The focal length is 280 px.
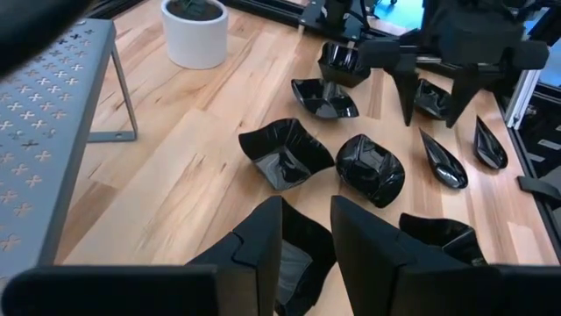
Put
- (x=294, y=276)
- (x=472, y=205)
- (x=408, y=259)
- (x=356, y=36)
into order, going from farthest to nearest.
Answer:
(x=356, y=36) > (x=472, y=205) > (x=294, y=276) > (x=408, y=259)

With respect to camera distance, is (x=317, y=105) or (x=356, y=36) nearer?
(x=317, y=105)

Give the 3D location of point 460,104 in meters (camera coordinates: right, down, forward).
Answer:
(0.220, -0.069, 0.347)

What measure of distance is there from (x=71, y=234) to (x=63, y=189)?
14.8cm

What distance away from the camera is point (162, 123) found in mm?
360

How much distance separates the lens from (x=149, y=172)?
311 mm

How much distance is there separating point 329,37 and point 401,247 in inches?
23.04

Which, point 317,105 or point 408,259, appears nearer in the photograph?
point 408,259

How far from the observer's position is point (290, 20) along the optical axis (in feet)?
1.941

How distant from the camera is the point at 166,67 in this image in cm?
43.5

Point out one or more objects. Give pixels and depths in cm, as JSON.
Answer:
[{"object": "plate", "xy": [302, 255], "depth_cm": 26.3}]

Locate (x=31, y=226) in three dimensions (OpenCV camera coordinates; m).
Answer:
(-0.112, 0.030, 0.126)

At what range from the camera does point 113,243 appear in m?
0.257

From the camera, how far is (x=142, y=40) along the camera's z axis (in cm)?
46.6

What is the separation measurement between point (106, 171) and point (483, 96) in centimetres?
65.6

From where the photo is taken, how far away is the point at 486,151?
0.427 meters

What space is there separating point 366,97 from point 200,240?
1.160ft

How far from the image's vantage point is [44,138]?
0.508 ft
